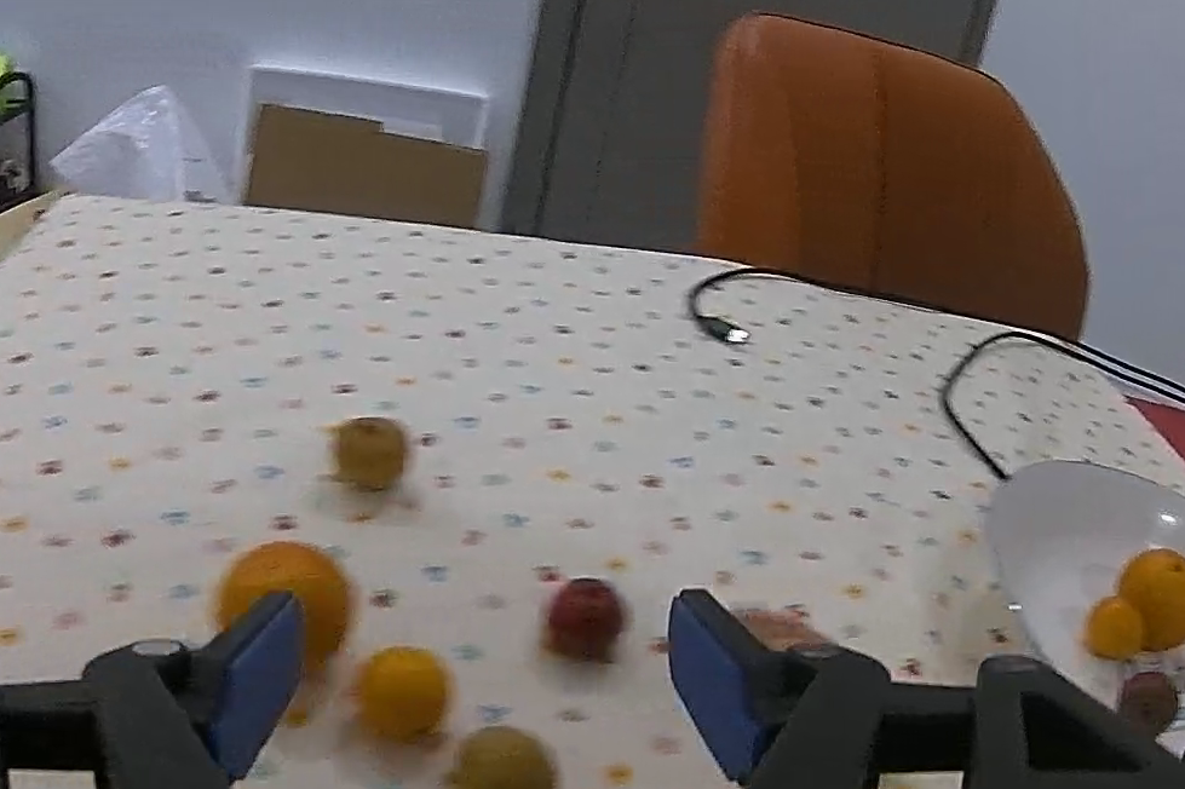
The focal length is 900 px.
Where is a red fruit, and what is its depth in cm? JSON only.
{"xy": [586, 618], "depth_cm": 26.1}
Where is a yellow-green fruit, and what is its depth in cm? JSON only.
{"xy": [504, 779], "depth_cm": 20.3}
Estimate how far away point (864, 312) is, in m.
0.537
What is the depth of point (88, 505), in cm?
28.5
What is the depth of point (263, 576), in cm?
23.2
